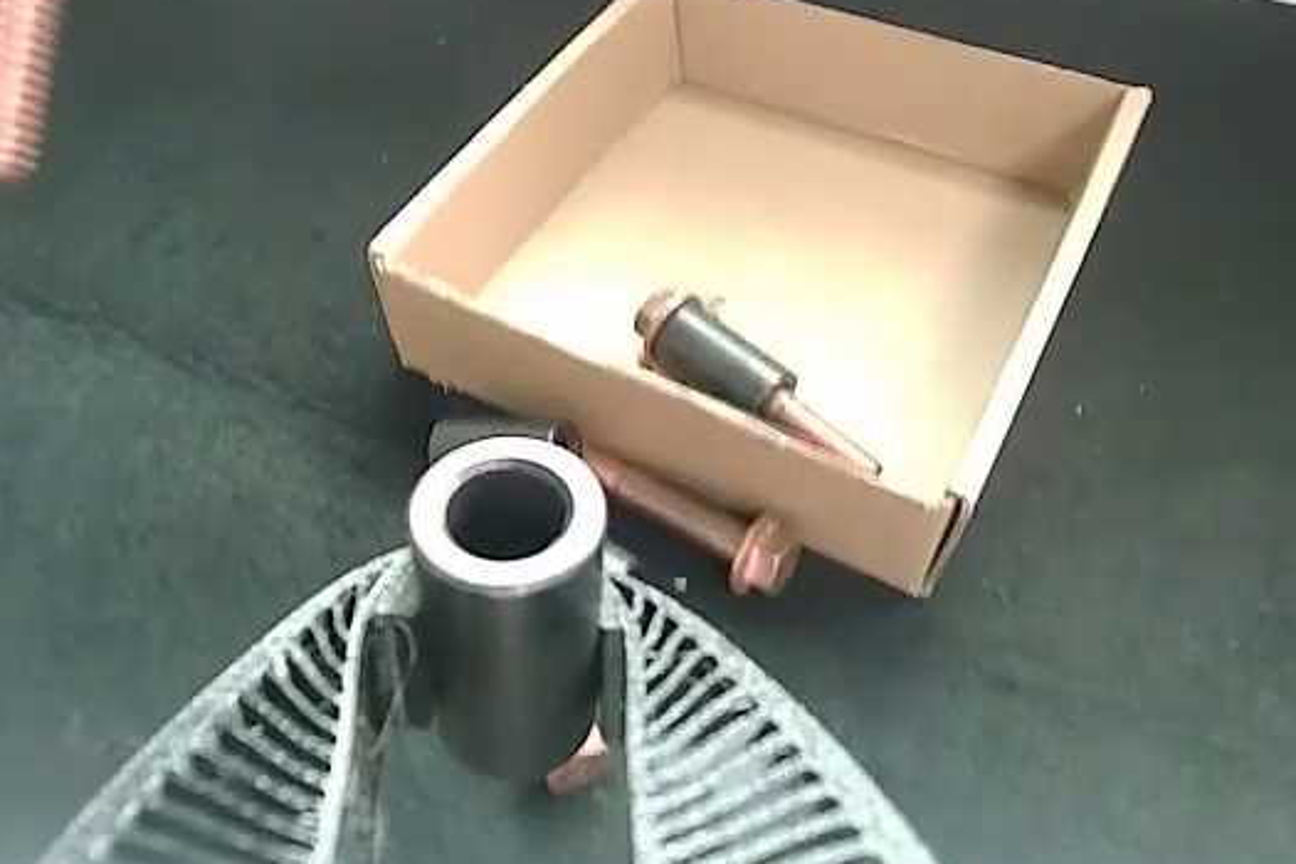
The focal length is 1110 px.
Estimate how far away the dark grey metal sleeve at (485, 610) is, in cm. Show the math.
Real span: about 1.8 cm
Endpoints: (420, 610), (598, 610)
Apparent span = 598 - 420 = 178 px
Distance from the camera = focal length * real span / apparent span = 1110 * 1.8 / 178 = 11.2 cm
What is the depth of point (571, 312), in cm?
32.4
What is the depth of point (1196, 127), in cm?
36.4
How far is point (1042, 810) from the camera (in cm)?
22.6
